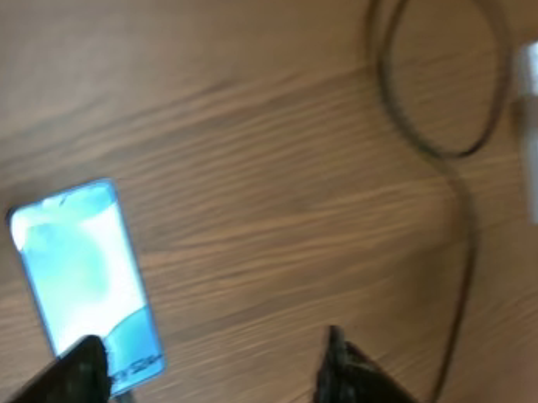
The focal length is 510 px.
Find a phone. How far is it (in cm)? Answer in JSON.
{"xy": [67, 228], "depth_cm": 35.9}
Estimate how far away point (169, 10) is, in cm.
39.0
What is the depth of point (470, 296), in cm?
55.2
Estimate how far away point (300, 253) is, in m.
0.45
